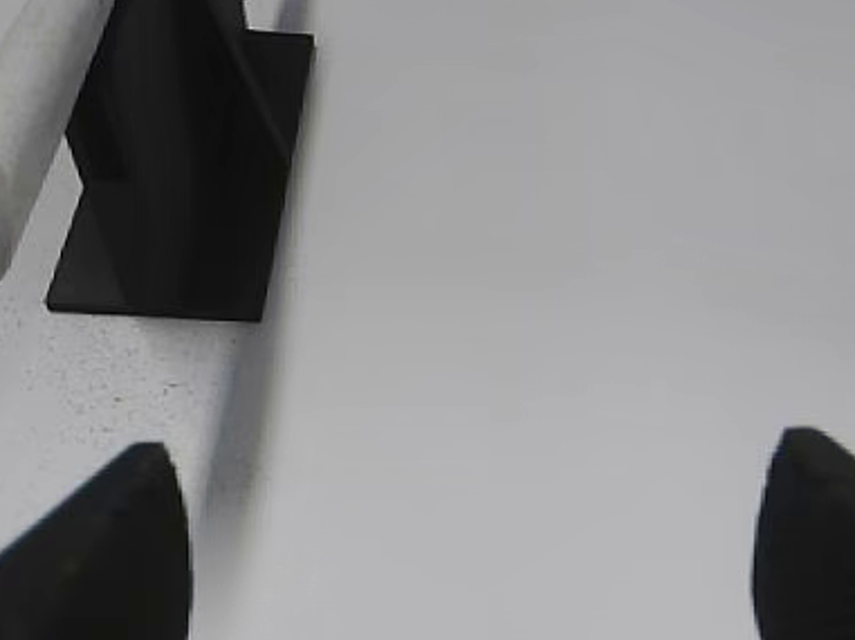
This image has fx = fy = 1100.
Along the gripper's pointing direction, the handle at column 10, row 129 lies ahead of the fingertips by 15.6cm.
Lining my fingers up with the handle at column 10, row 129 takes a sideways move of 10.7cm left.
